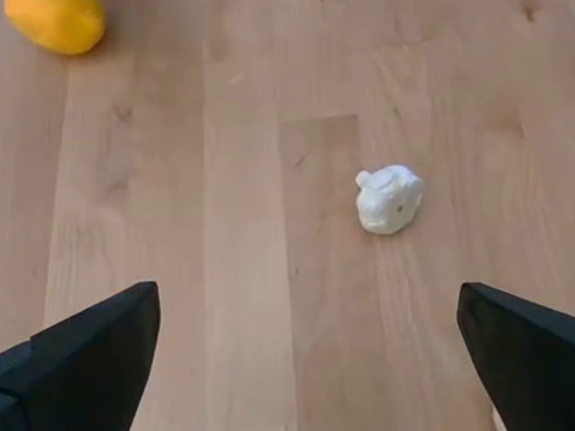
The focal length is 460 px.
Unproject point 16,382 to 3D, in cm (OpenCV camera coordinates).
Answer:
(-3.6, 2.2, 5.8)

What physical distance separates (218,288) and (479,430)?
0.148 metres

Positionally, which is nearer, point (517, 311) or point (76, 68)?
point (517, 311)

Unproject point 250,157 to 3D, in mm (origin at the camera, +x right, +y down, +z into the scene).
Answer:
(-22, -34, 275)

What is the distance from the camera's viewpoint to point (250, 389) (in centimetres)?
23.1

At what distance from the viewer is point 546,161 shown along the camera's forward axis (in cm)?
26.0

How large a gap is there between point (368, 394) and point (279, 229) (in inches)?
3.88

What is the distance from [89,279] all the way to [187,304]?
0.198ft

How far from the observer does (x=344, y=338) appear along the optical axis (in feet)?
0.775

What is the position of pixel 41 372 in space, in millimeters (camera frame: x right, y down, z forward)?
(-34, 22, 61)

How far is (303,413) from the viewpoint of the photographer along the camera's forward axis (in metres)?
0.225

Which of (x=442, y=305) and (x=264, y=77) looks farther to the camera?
(x=264, y=77)

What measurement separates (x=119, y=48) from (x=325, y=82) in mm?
143

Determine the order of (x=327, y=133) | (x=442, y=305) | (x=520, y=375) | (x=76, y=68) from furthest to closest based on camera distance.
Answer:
1. (x=76, y=68)
2. (x=327, y=133)
3. (x=442, y=305)
4. (x=520, y=375)

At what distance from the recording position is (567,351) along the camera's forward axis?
0.252ft

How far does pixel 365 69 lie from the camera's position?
28.9 centimetres

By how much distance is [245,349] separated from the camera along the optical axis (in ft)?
0.781

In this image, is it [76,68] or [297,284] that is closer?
[297,284]

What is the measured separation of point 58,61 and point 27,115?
0.044 m

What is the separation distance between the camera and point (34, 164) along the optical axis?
0.936ft

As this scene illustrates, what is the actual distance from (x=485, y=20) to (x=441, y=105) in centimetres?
6.8

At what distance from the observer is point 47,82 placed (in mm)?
305

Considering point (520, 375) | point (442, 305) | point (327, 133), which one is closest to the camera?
point (520, 375)
